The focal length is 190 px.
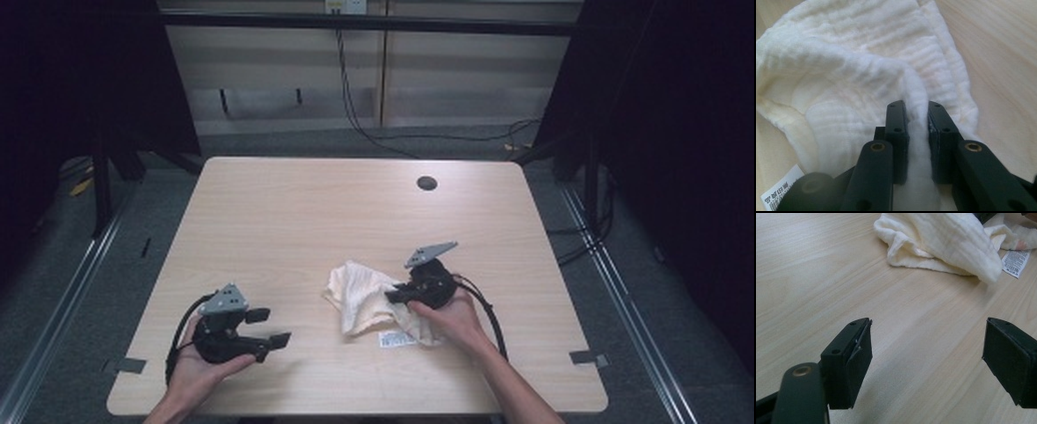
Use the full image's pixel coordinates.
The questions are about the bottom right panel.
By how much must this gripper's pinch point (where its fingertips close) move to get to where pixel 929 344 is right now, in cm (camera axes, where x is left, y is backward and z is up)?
(-1.0, -4.6, -1.4)

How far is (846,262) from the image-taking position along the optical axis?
195mm

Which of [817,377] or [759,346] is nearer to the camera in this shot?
[817,377]

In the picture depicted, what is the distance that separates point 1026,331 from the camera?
17.8 centimetres

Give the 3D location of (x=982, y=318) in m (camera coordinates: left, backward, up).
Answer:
(-0.084, -0.180, 0.000)

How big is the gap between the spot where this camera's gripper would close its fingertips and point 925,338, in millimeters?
50

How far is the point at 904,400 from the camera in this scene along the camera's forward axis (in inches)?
5.24

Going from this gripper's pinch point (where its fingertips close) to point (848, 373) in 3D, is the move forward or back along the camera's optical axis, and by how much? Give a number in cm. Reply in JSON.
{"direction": "back", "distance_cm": 4.1}

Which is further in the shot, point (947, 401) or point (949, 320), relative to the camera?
point (949, 320)

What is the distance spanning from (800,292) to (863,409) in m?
0.111

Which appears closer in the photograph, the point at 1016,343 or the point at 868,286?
the point at 1016,343

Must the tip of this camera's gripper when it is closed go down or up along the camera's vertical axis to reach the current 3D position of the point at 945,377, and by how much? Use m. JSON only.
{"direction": "down", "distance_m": 0.038}

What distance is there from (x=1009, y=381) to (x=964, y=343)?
0.284 feet

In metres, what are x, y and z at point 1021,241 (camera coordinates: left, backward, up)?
(-0.177, -0.256, 0.109)

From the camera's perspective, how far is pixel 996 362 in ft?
0.285

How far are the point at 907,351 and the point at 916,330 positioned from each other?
2.1cm

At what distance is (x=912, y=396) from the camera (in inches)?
5.32

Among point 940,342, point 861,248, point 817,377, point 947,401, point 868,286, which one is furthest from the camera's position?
point 861,248

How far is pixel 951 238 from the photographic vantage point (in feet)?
0.636

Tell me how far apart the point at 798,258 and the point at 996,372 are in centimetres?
19.4

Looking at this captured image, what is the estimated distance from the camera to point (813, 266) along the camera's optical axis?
187mm

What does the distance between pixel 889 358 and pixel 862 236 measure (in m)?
0.147

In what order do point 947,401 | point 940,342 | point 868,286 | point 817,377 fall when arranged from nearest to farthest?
point 817,377 < point 947,401 < point 940,342 < point 868,286

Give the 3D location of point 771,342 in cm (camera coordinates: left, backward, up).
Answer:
(9.0, -14.3, -1.7)

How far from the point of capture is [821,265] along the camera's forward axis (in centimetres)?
18.9

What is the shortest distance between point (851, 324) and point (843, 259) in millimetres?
124

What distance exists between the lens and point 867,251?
0.683ft
